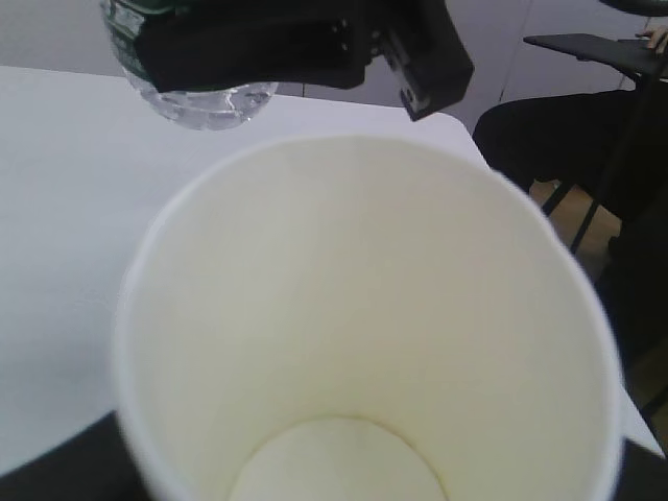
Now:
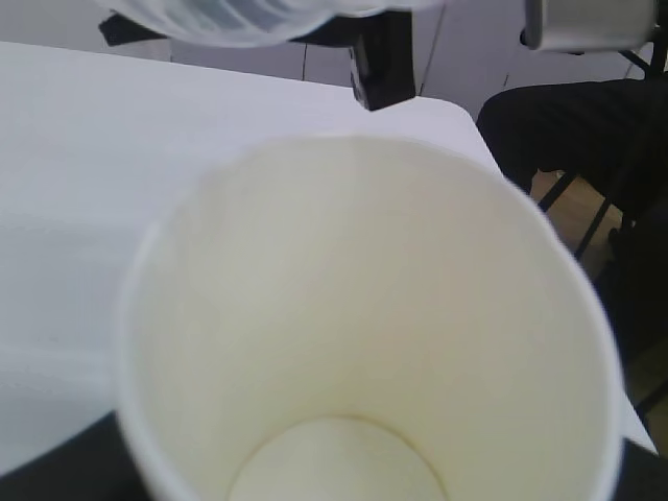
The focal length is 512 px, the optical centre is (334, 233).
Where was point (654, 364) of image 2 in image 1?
[657, 368]
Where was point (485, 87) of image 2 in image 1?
[481, 101]
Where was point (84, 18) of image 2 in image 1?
[92, 42]
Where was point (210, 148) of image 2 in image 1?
[222, 158]
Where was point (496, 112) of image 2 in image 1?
[492, 124]
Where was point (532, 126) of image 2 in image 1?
[528, 137]
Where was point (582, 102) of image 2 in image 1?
[575, 113]
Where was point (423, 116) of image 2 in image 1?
[420, 125]
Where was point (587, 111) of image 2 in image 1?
[580, 121]
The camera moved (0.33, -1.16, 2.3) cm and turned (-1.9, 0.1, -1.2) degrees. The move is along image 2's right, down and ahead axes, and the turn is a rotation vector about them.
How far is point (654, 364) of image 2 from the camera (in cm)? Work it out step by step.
Same point in image 1: (657, 368)
Lens distortion: small
Corrected for the turn = (657, 368) rotated by (1.9, -0.1, 1.2) degrees = (650, 356)
Parallax in y = 356 − 364 = -8 px, too small to triangulate
Depth ≈ 111.2 cm
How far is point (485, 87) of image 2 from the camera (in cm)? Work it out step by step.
Same point in image 1: (481, 101)
Lens distortion: small
Corrected for the turn = (481, 101) rotated by (1.9, -0.1, 1.2) degrees = (484, 86)
Parallax in x = 484 − 485 = -1 px, too small to triangulate
Depth ≈ 179.2 cm
